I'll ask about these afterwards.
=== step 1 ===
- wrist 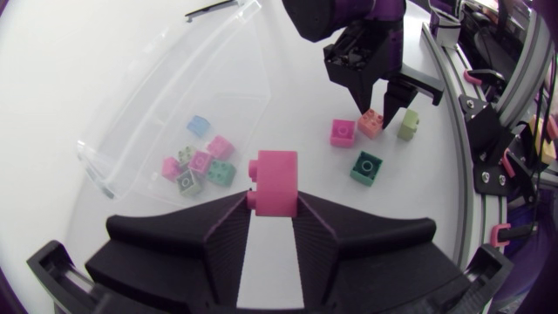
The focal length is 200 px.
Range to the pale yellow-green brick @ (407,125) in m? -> 0.215 meters
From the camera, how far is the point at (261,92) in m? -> 0.321 meters
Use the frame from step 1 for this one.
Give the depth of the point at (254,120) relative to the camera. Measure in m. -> 0.320 meters
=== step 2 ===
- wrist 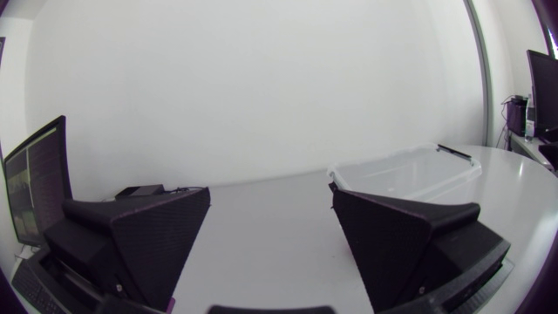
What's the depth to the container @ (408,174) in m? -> 0.377 meters
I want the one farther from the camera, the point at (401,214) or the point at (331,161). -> The point at (331,161)
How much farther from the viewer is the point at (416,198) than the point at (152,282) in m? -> 0.155 meters
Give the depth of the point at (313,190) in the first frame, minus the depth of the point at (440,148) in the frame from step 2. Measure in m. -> -0.085 meters
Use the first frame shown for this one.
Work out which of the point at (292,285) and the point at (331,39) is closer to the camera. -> The point at (292,285)
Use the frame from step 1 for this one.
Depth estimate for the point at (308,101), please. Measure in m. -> 0.320 meters
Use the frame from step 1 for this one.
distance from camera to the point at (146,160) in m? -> 0.128 meters
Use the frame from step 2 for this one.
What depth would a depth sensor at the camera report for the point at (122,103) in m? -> 0.732 meters
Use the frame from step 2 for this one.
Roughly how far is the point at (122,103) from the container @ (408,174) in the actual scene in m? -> 1.115 meters
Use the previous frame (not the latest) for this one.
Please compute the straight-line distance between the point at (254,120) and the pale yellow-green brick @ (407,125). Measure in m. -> 0.233 meters
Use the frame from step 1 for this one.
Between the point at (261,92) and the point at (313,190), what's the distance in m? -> 0.178 meters
